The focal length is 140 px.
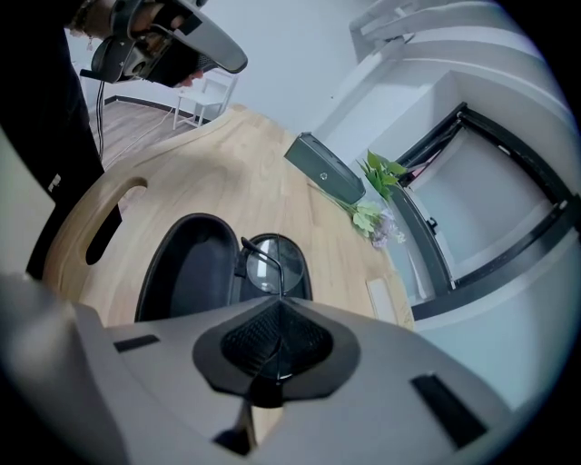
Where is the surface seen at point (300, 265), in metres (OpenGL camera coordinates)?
(0.015, -0.039, -0.150)

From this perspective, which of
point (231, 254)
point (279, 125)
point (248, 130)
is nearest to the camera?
point (231, 254)

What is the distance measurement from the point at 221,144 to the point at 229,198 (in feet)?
0.50

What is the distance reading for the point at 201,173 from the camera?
0.18 m

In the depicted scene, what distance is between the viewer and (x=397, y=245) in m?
0.71

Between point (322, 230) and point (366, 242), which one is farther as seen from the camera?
point (366, 242)

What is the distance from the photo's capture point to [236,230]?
0.17 m

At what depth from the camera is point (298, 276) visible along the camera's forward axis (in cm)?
14.5

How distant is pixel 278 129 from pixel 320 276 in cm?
56.8

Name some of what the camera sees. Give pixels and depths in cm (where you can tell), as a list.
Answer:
- glasses [269, 263]
- open case [186, 269]: 10.6 cm

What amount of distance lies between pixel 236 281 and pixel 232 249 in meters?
0.03

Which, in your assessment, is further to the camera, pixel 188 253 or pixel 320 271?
pixel 320 271

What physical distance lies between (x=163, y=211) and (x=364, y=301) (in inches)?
14.09

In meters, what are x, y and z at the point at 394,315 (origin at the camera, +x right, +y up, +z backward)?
(0.213, -0.167, -0.203)

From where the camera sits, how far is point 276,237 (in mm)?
157

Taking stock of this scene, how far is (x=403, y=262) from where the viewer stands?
64.7 centimetres

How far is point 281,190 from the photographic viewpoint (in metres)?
0.27

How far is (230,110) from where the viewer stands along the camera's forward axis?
0.37m
